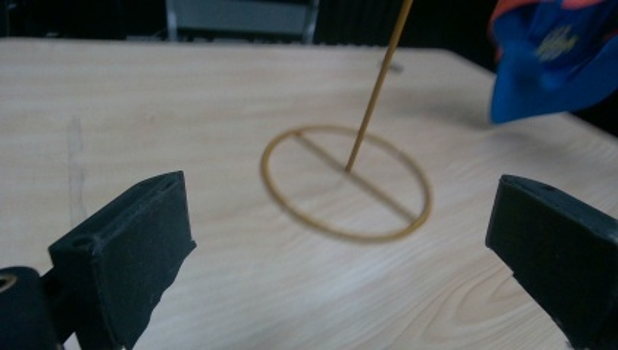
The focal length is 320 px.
Is it more than 0.2 m from the camera to the surface at (153,85)? Reply YES or NO.
YES
Which of the surface at (405,191) and the surface at (582,241) is the camera farther from?
Farther: the surface at (405,191)
What depth would a depth sensor at the camera report for the surface at (605,169) in m?
Maybe 0.420 m.
quick check: the surface at (187,191) or the surface at (349,301) closer to cam?
The surface at (349,301) is the nearer one.
Need depth of the surface at (570,70) from the camera. [m]
About 0.352 m from the camera.
Measure the surface at (405,191) to the surface at (153,85), straight line. [m]
Around 0.296 m, point to point.
